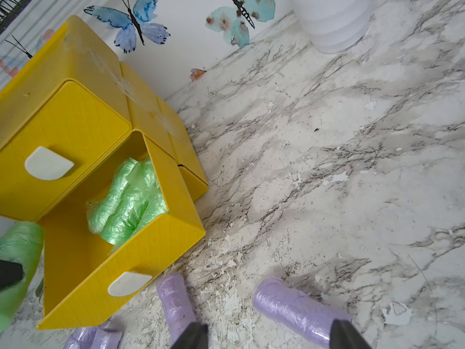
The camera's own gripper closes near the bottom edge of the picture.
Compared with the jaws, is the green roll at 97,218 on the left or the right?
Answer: Left
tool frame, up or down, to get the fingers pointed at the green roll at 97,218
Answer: Down
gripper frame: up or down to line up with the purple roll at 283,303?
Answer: Down
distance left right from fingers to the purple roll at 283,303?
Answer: Right: 2.1 cm
